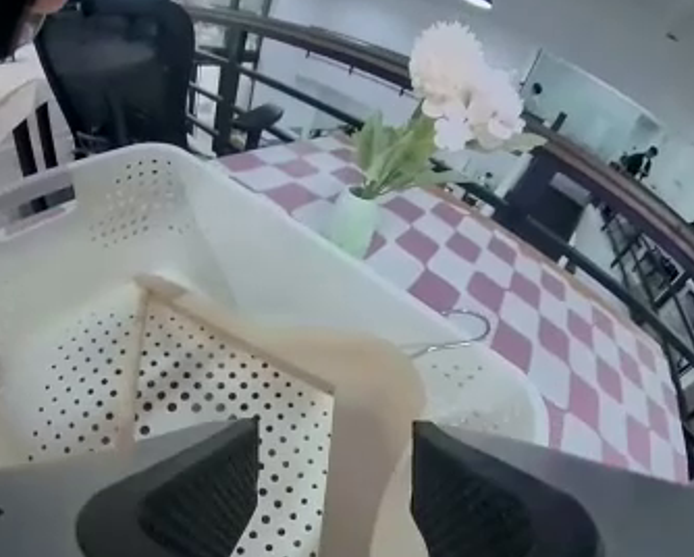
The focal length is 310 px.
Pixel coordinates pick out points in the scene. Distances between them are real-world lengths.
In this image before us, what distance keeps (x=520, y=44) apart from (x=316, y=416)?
5951 millimetres

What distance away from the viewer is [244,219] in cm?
23.2

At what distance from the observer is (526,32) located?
12.201 feet

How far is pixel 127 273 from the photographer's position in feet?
0.864

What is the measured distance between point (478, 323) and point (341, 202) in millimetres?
267

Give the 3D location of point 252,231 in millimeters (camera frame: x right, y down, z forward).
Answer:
(-73, -36, 234)

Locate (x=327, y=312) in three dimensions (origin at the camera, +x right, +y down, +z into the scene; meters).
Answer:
(-0.014, 0.025, 0.229)

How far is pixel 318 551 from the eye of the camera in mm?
191

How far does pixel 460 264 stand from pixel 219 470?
510 millimetres

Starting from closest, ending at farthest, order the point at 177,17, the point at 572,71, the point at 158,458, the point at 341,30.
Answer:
the point at 158,458
the point at 177,17
the point at 572,71
the point at 341,30

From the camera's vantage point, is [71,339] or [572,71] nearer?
[71,339]

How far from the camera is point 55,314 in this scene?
210 millimetres

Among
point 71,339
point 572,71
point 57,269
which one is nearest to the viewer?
point 57,269

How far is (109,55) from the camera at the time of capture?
458 mm

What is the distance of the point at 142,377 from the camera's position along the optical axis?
0.754 ft

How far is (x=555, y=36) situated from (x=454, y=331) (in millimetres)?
5851

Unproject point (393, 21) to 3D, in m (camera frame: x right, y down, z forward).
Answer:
(0.871, -4.400, 4.455)

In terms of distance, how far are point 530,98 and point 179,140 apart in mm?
5746

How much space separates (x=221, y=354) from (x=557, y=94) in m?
6.012

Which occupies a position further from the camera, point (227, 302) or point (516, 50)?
point (516, 50)

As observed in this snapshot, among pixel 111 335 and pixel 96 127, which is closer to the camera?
pixel 111 335

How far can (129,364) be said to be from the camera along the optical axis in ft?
0.761

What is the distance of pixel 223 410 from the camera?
9.37 inches
